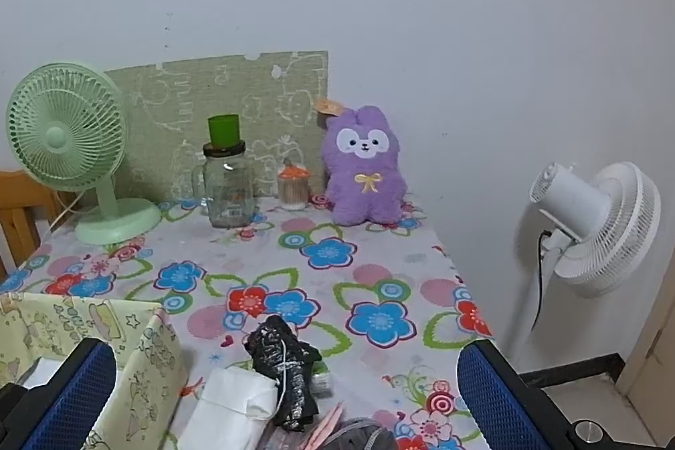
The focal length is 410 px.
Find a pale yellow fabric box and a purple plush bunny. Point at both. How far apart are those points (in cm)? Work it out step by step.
Pale yellow fabric box: at (23, 329), depth ≈ 37.6 cm
Purple plush bunny: at (361, 148), depth ≈ 68.7 cm
Offset across the image ≈ 48.4 cm
Depth offset = 68.7 - 37.6 = 31.1 cm
Distance = √(offset across the image² + depth offset²) = √(48.4² + 31.1²) = 57.5 cm
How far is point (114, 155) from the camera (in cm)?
60.6
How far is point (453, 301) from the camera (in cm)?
48.4
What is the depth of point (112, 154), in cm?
60.3
